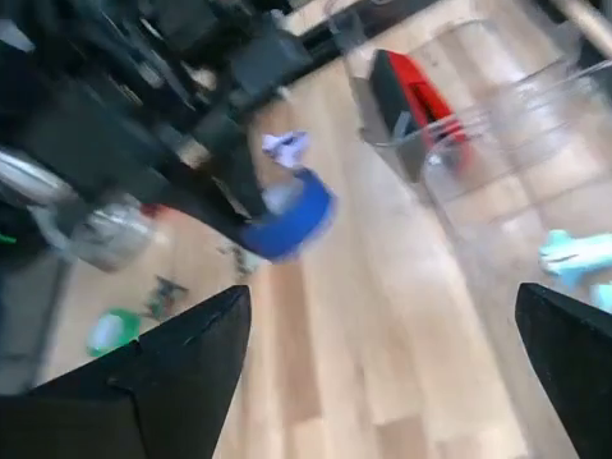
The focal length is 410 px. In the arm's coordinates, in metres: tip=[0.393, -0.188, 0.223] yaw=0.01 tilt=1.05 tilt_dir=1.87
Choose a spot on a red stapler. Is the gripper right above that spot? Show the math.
Red stapler: at (401, 87)
Spot straight below the gripper: (514, 436)
Gap right in the picture ~ -0.029 m
Gap up in the picture ~ 0.297 m
Picture right, in the arm's axes = (cos(yaw), sin(yaw)) = (cos(0.01), sin(0.01)) = (1.000, 0.010)
Picture up, in the arm's axes = (-sin(yaw), cos(yaw)) = (-0.010, 1.000)
Move = gap right * picture right + gap up * picture up = -0.029 * (1.000, 0.010) + 0.297 * (-0.010, 1.000) = (-0.032, 0.297) m
New position = tip + move = (0.393, -0.188) + (-0.032, 0.297) = (0.361, 0.109) m
Distance to move = sqrt((-0.032)**2 + 0.297**2) = 0.299 m
Lined up (within 0.02 m)? 0.299 >= 0.02, so no
